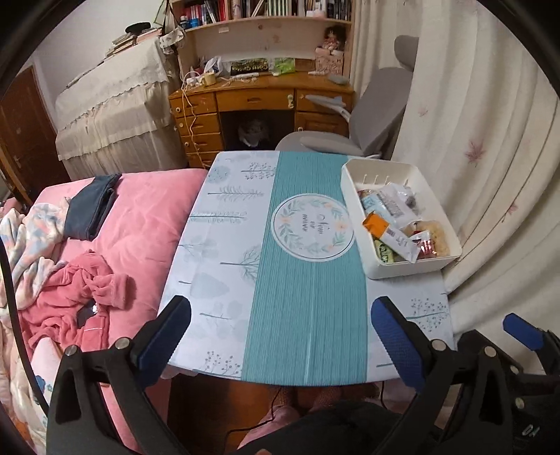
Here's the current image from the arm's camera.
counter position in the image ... (308, 315)
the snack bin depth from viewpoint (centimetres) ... 38.8
